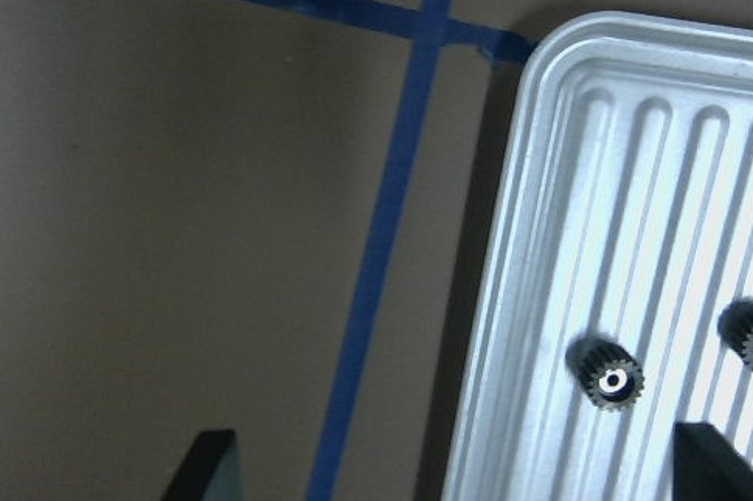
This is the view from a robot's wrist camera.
Operator: Horizontal and vertical move so the jaws point at the ribbed metal tray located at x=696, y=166?
Robot: 92 mm right, then 56 mm up
Operator: Estimate how much forward motion is left before the fingertips draw level with the ribbed metal tray.
Robot: 97 mm
